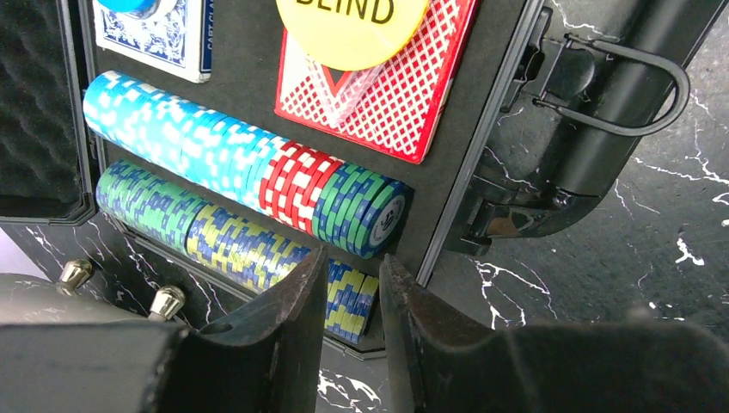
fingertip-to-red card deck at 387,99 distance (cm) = 6.1
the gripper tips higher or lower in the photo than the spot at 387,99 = lower
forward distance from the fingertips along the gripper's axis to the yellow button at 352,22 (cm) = 3.3
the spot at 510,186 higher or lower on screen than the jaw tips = higher
